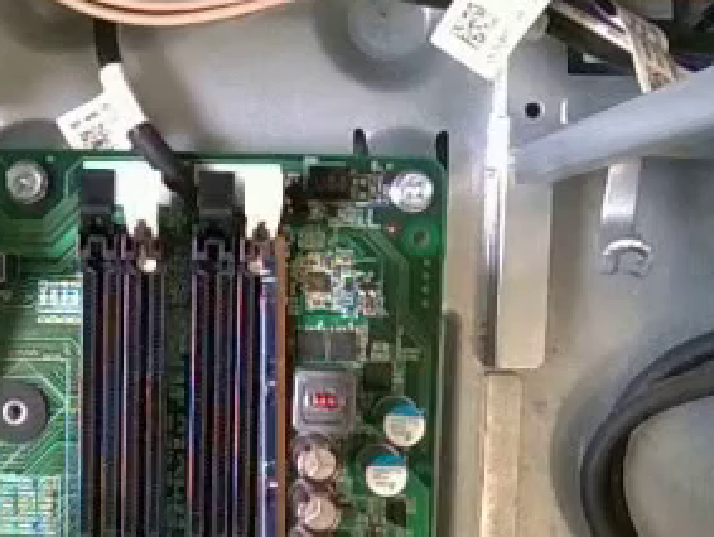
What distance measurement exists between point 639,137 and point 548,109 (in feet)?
0.195

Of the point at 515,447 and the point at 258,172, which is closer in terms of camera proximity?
the point at 258,172

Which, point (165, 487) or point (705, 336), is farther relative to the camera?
point (705, 336)

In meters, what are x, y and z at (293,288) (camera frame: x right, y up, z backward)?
(-0.012, -0.004, -0.188)

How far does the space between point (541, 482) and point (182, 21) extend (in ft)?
0.386

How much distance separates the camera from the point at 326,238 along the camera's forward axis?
7.49 inches

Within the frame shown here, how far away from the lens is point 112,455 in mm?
179

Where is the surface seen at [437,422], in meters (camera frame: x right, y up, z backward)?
(0.015, -0.030, -0.195)

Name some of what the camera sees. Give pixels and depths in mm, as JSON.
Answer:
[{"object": "green motherboard", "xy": [369, 273], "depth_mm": 192}]

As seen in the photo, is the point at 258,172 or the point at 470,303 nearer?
the point at 258,172

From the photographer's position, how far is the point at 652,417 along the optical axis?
0.217 metres

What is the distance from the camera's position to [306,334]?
0.188m

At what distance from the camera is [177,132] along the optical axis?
196 millimetres

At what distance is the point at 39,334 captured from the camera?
7.16 inches

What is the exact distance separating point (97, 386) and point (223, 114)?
2.33 inches

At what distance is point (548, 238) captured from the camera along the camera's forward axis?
0.202 m

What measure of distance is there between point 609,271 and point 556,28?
0.048 metres

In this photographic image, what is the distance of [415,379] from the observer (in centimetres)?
19.3
